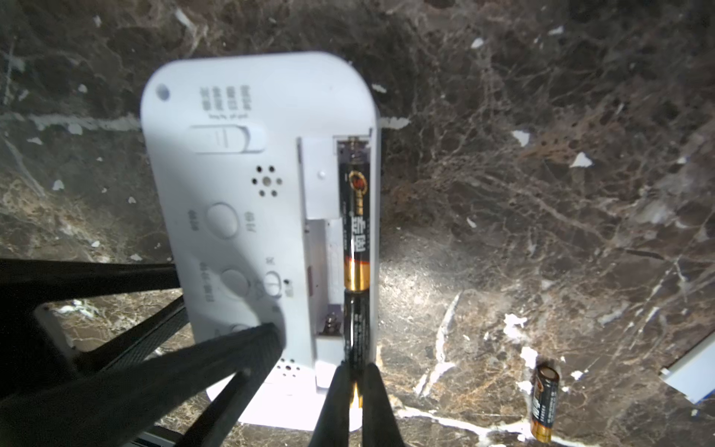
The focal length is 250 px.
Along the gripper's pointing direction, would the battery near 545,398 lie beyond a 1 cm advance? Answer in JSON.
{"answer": true}
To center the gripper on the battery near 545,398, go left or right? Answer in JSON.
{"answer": "right"}
